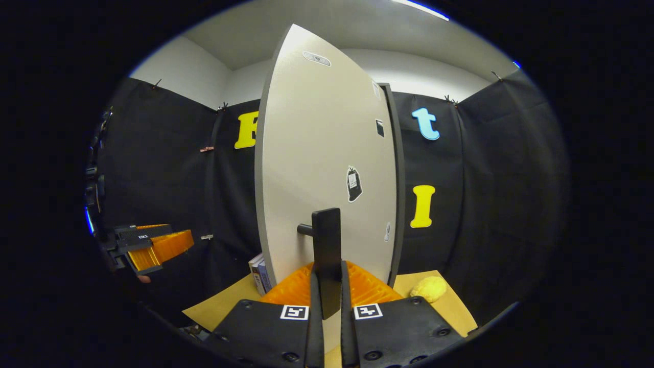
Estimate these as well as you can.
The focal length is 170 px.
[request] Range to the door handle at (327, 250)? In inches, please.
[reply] 5.2 inches
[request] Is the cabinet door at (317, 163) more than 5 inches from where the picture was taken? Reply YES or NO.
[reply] YES
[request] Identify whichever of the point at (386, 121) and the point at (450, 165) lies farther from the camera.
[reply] The point at (450, 165)
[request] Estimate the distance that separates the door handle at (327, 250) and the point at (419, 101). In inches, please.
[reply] 48.5 inches
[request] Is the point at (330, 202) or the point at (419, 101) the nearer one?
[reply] The point at (330, 202)
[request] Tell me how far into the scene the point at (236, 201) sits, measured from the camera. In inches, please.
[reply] 31.1 inches
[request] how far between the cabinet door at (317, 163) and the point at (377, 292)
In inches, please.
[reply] 5.9 inches
